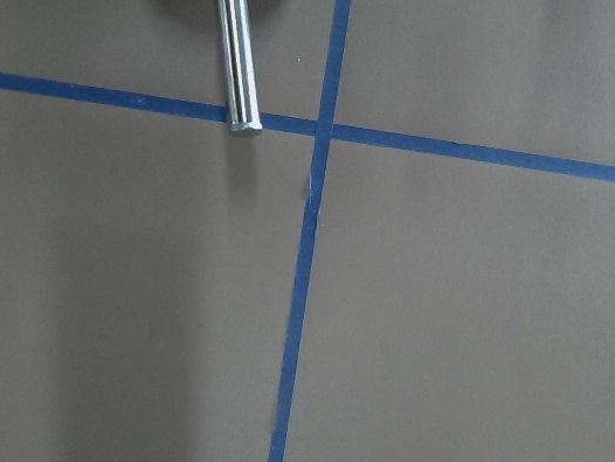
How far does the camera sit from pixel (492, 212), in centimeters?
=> 36.3cm
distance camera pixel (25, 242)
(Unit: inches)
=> 13.7in
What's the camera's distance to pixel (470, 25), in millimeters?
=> 356mm
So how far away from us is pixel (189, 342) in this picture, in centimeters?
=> 35.8cm
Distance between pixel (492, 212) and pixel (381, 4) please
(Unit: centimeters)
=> 15.5cm
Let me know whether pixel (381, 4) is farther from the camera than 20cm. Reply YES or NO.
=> YES
